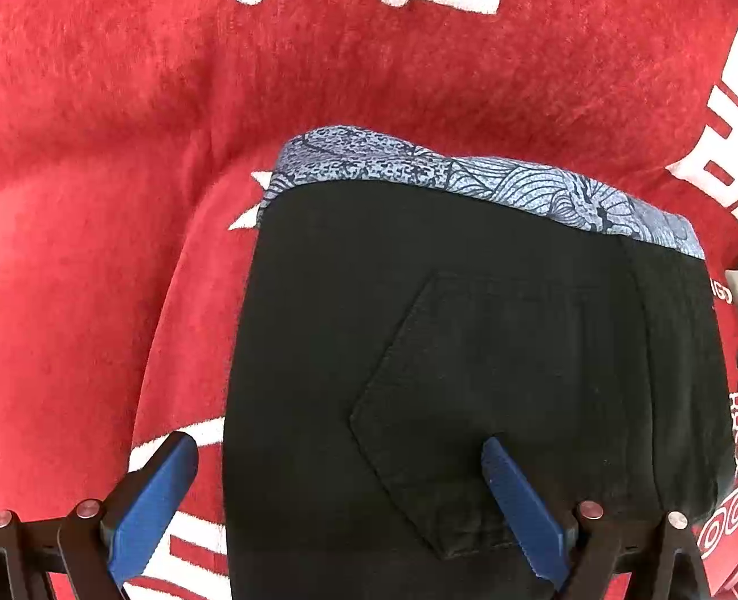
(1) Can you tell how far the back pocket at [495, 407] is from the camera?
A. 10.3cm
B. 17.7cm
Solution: A
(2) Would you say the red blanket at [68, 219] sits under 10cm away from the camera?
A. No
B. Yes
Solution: A
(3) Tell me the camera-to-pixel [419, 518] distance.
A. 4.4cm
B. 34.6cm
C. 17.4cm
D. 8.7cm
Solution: D
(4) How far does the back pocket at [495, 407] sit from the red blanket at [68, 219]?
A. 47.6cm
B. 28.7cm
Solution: B
